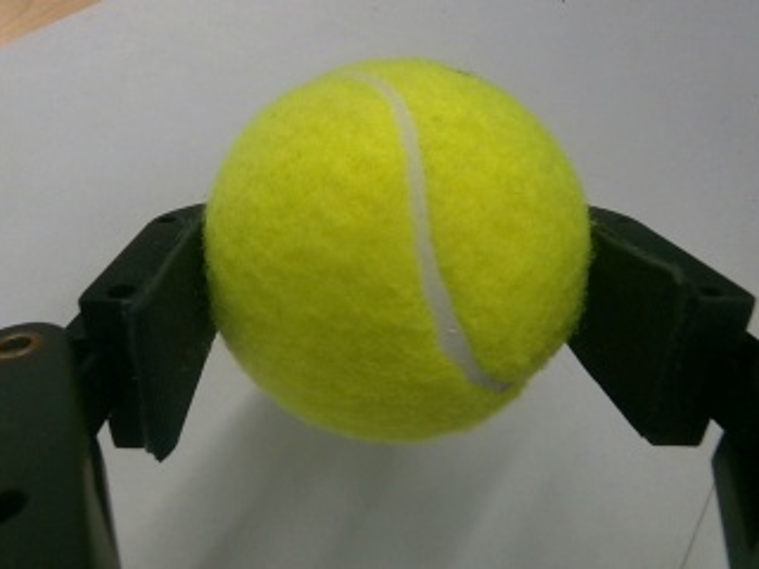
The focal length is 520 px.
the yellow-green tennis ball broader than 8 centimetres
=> Nope
